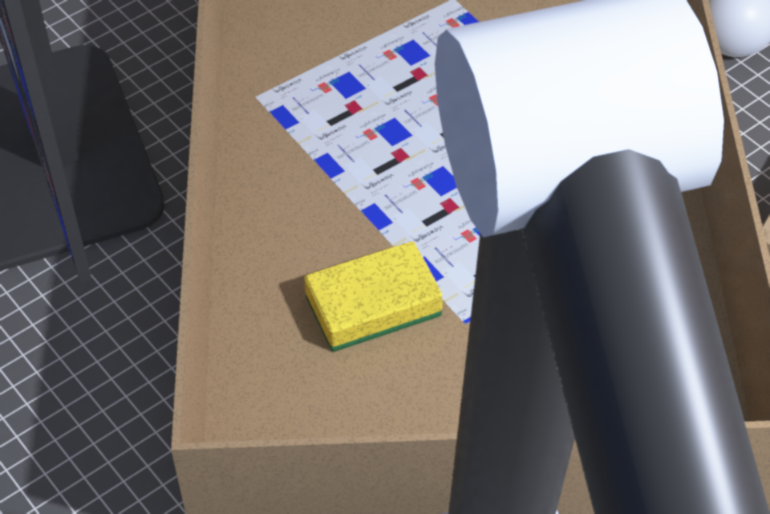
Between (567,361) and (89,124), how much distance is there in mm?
861

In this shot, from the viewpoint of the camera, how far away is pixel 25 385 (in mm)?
1176

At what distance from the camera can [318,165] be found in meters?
1.305

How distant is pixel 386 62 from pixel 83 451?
446mm

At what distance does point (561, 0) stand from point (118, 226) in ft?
1.487

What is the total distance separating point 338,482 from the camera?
1033mm

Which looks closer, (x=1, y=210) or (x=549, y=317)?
(x=549, y=317)

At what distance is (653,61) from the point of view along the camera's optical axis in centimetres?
53.5

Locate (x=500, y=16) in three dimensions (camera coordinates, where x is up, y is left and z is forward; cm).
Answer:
(21.3, -10.3, 141.3)

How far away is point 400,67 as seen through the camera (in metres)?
1.374

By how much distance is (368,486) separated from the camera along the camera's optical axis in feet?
3.404

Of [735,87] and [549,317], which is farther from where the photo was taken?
[735,87]

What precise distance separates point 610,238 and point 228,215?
77.0 centimetres

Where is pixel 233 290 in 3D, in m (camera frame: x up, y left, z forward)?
(-0.026, 0.117, 1.224)

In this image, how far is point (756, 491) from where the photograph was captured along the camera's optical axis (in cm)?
52.6

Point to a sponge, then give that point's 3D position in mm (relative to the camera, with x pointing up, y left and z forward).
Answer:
(373, 295), at (-29, 9, 1184)

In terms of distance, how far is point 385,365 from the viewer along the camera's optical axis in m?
1.177

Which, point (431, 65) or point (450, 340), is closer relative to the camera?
point (450, 340)
